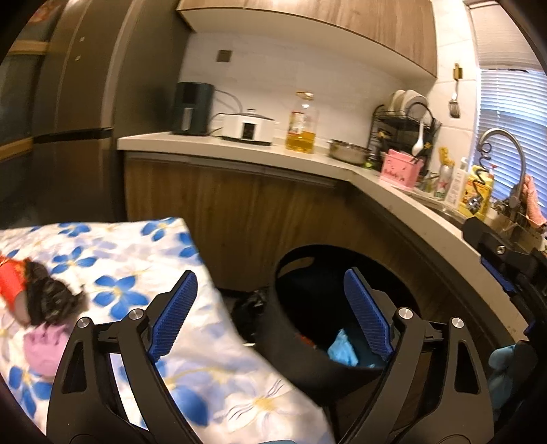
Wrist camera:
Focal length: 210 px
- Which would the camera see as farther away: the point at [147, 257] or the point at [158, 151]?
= point at [158, 151]
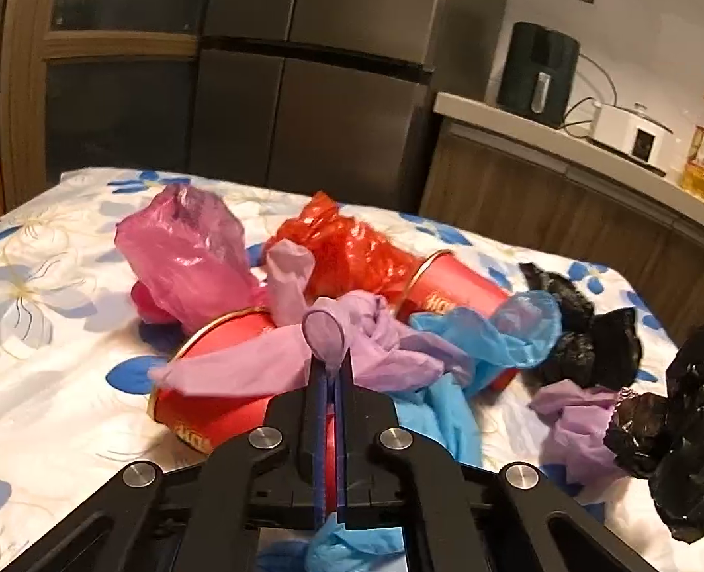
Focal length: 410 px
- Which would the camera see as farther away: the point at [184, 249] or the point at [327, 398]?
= point at [184, 249]
